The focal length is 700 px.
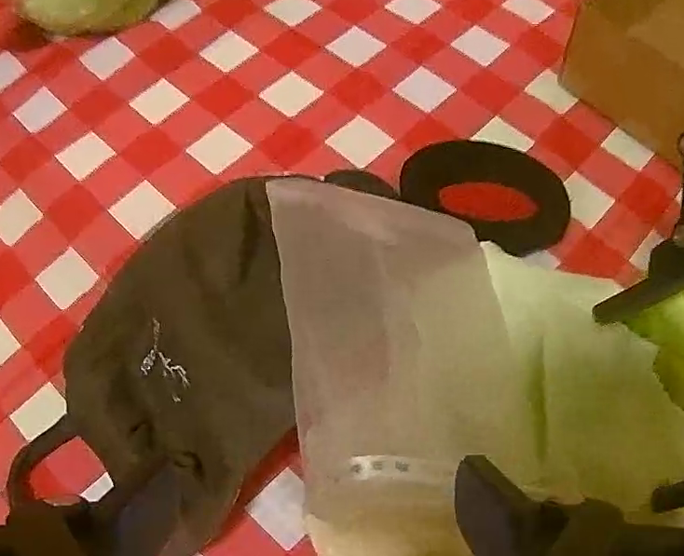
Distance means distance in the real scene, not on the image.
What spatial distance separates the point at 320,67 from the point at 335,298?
0.206 metres

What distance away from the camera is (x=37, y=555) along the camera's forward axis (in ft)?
0.251

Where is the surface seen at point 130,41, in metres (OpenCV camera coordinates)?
(-0.135, -0.154, 0.417)

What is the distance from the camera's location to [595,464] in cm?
22.4

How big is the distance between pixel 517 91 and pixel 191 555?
30.7 centimetres

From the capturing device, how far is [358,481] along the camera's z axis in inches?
8.04

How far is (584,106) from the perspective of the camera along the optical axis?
0.387 metres

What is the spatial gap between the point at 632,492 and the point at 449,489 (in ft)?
0.228

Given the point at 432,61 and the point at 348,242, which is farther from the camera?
the point at 432,61

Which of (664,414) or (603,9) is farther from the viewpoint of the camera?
(603,9)

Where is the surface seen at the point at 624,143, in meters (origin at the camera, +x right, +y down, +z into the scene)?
(0.164, -0.078, 0.374)

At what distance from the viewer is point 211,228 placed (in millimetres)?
310

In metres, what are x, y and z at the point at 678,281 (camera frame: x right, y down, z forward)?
(0.112, 0.001, 0.212)

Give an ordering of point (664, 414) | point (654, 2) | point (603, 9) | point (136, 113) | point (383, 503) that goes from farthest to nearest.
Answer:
point (654, 2)
point (136, 113)
point (603, 9)
point (664, 414)
point (383, 503)

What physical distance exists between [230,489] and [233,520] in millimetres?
25

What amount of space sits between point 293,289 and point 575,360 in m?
0.109

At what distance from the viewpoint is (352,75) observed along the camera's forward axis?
399mm

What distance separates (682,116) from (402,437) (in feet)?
0.804

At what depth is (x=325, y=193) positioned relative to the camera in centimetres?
28.9

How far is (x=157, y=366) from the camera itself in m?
0.293

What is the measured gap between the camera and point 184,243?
307mm

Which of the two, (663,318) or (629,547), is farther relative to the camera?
(663,318)

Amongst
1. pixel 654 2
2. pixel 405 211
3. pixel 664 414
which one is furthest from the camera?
pixel 654 2
